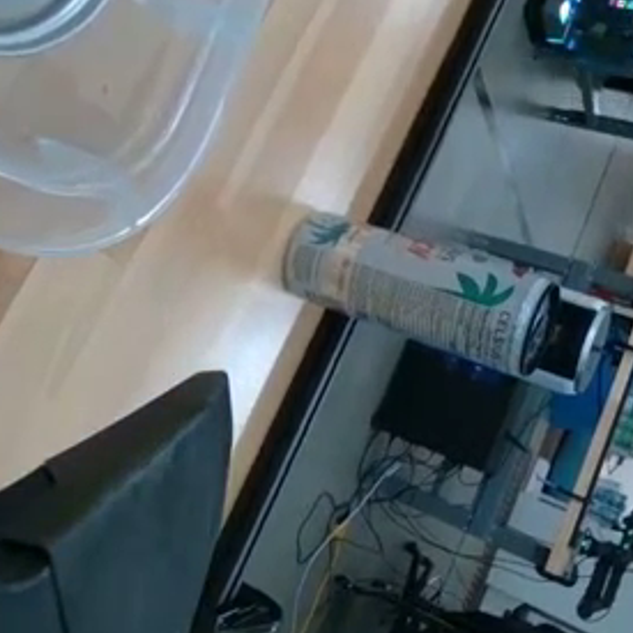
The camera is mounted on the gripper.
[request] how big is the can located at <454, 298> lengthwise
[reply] 16.0 cm
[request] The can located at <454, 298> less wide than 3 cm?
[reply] no
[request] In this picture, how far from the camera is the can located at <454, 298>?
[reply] 41.0 cm
